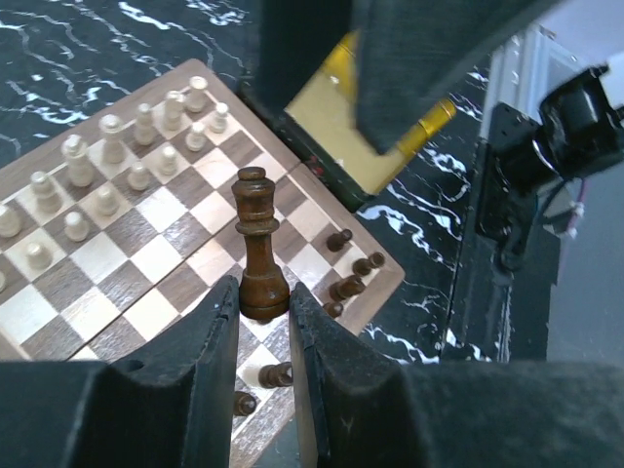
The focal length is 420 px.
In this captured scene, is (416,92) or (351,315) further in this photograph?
(351,315)

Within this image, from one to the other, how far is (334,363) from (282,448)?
0.292m

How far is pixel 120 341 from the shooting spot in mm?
284

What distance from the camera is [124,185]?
0.323 m

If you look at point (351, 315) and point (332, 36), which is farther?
point (351, 315)

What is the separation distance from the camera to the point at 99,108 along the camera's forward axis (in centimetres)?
36.3

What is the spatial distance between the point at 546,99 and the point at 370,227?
0.216 m

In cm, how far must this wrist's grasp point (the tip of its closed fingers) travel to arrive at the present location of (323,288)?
21.6

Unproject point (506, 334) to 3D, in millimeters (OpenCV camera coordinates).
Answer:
(198, 104, 450)

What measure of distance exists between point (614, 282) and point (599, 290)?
0.032 metres

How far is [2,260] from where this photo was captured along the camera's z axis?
0.272m

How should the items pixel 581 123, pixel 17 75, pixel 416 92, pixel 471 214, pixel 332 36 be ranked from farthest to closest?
pixel 471 214 > pixel 581 123 > pixel 17 75 > pixel 332 36 > pixel 416 92

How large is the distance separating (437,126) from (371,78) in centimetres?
41.5

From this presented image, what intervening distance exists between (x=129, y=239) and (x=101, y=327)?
0.224 feet

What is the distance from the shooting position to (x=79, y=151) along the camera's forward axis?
0.274 meters

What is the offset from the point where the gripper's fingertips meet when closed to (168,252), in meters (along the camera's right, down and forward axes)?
(-0.095, -0.005, 0.171)

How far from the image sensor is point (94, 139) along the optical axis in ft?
1.070

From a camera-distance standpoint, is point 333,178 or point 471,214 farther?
point 471,214

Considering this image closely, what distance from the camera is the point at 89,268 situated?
0.292 meters

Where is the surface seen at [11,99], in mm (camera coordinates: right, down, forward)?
(-257, -115, 334)

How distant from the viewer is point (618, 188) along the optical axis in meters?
0.607

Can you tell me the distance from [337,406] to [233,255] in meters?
0.289

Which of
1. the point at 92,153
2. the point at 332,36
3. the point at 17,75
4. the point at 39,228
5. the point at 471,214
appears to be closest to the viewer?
the point at 332,36

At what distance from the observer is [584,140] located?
416 mm

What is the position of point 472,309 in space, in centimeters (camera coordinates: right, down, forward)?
(16.2, 7.7, 44.6)

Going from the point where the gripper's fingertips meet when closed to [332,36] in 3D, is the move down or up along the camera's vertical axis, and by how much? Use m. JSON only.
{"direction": "up", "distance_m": 0.080}

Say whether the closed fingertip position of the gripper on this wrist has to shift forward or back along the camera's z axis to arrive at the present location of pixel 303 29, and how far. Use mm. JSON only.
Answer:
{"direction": "back", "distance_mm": 23}
